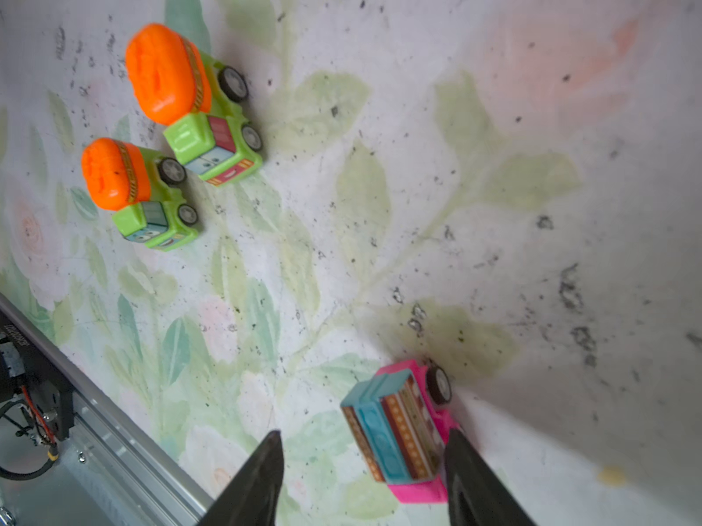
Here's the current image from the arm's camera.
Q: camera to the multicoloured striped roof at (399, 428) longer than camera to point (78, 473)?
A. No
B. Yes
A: A.
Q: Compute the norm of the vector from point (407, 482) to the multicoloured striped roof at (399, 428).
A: 1.8 centimeters
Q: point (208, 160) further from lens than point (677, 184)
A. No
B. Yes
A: B.
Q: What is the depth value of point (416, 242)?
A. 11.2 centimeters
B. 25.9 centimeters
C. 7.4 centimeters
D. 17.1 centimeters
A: A.
